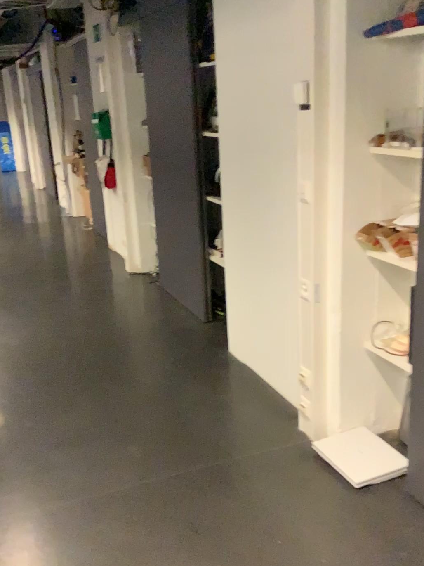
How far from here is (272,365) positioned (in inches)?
136

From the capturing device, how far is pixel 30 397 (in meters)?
3.46

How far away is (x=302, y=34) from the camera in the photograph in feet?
8.20

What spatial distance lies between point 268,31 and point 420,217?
4.06 ft

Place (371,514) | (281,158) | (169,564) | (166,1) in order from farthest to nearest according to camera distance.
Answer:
(166,1)
(281,158)
(371,514)
(169,564)

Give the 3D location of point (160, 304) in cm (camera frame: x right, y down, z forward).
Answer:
(-38, 16, 484)

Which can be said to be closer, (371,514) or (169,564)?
(169,564)

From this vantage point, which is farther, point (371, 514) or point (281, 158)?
point (281, 158)

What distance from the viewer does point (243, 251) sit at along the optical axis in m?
3.48

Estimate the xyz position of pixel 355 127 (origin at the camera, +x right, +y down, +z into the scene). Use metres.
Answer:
(0.54, -0.59, 2.52)

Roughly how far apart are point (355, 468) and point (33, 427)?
5.00 feet

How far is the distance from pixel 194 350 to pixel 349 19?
217cm

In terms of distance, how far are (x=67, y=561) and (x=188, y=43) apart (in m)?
3.08

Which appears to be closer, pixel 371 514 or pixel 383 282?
pixel 371 514

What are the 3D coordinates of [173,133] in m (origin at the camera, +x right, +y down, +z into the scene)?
(-0.27, -1.02, 4.51)

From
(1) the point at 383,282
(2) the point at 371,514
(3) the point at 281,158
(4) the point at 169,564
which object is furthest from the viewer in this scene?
(3) the point at 281,158

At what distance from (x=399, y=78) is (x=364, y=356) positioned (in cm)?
113

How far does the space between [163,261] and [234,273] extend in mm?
1481

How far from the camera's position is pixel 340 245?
266 centimetres

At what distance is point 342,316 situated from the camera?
108 inches

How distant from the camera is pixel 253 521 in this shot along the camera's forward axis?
2.38 m

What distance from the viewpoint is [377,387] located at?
112 inches

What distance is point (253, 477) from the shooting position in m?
2.66
